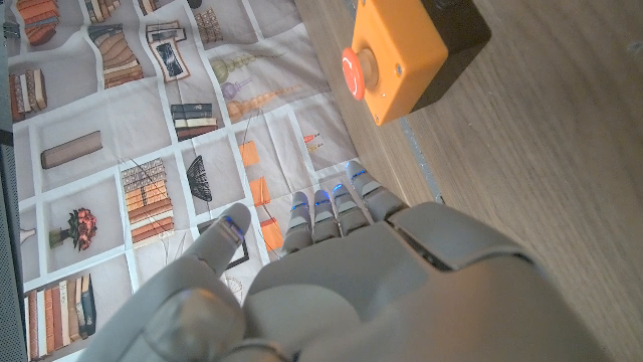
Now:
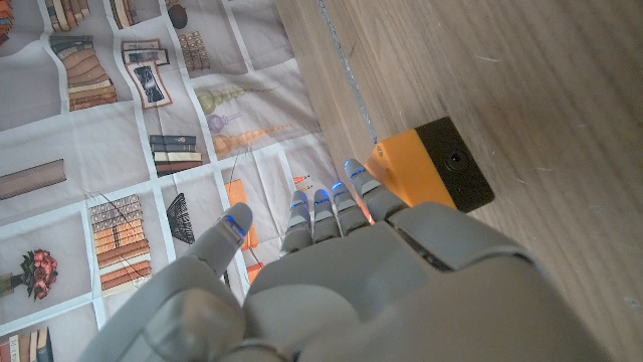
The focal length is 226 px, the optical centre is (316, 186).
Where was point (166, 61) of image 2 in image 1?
[183, 37]
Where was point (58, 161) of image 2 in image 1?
[95, 132]
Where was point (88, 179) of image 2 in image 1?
[120, 146]
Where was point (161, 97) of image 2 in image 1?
[180, 70]
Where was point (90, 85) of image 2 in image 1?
[121, 66]
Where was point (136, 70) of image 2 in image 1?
[158, 48]
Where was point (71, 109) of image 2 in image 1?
[106, 87]
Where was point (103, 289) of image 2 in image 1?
[134, 241]
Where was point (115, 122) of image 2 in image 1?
[141, 95]
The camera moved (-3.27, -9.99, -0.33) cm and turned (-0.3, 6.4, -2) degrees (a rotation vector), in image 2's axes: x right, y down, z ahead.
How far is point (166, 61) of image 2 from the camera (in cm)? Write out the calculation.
In image 1: (183, 37)
Lens distortion: small, but non-square pixels can throw off triangulation
Depth ≈ 58.4 cm
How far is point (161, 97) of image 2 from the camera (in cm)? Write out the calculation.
In image 1: (180, 70)
Lens distortion: small, but non-square pixels can throw off triangulation
Depth ≈ 57.5 cm
